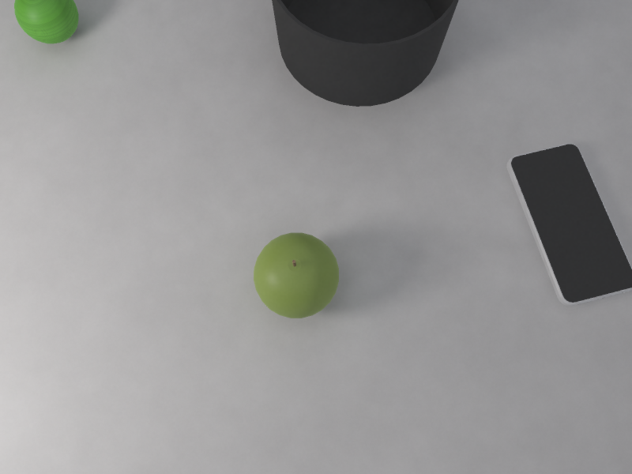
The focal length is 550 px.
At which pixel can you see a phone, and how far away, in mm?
[570,224], 489 mm

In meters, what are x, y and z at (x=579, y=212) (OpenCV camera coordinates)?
(0.236, -0.022, 0.493)

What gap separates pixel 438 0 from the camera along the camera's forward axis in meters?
0.54

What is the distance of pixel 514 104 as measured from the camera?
1.759 ft

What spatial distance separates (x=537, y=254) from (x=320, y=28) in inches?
12.06

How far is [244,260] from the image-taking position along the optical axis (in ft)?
1.61

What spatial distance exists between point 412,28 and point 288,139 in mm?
175

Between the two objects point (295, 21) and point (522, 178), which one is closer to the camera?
point (295, 21)

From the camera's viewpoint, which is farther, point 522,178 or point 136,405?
point 522,178

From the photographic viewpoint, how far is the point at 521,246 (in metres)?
0.49

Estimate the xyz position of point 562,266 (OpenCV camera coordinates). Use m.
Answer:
(0.214, 0.026, 0.478)

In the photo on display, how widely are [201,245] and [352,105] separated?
19.8cm

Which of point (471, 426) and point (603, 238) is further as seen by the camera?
point (603, 238)

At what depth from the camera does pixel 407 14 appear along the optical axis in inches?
22.24

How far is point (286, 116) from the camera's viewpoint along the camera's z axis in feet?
1.75

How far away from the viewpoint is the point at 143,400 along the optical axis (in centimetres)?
45.5

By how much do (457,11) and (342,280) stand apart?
1.020ft

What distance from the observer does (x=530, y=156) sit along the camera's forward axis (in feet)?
1.67
